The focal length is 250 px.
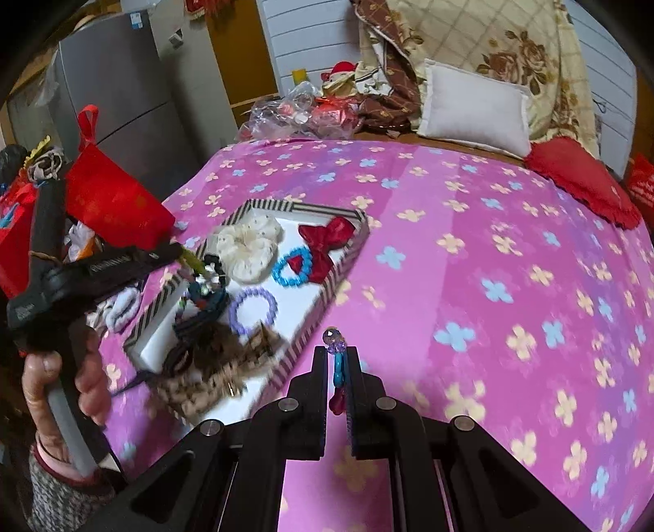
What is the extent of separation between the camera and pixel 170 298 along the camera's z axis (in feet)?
1.05

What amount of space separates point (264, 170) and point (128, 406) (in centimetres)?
58.8

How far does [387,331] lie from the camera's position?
10.09 inches

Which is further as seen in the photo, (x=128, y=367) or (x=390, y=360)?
(x=128, y=367)

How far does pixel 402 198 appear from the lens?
0.41 m

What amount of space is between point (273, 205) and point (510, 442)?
458 millimetres

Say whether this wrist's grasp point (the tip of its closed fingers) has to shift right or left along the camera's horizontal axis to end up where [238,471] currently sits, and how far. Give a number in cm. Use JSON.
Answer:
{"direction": "left", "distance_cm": 2.3}

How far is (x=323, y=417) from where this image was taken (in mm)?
75

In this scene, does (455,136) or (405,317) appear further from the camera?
(455,136)

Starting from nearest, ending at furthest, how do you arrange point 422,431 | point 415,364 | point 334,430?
point 422,431, point 334,430, point 415,364

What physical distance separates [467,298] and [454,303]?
0.066ft

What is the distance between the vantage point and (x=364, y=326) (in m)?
0.26

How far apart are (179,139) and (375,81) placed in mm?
1077

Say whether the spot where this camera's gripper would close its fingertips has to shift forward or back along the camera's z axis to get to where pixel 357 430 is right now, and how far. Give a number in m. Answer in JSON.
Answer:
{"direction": "back", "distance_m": 0.061}

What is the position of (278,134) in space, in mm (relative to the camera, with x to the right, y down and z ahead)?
(-172, -518, 727)

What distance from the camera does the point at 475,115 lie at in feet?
1.90

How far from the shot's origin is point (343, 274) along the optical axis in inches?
11.82

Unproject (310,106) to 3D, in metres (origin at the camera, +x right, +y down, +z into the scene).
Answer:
(-0.071, -0.679, 0.762)

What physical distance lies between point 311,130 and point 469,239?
697mm

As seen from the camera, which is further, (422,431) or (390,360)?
(390,360)

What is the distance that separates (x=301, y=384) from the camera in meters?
0.09

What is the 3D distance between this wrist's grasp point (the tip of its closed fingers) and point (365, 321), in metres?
0.14

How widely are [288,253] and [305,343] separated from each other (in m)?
0.14

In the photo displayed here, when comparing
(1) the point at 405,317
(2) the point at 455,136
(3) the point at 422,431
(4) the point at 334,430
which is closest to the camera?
(3) the point at 422,431

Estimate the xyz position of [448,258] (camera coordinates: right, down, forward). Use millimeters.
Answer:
(158, -39, 306)

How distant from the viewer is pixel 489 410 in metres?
0.18

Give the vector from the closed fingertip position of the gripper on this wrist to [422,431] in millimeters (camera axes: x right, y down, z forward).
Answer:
(26, 5, -68)
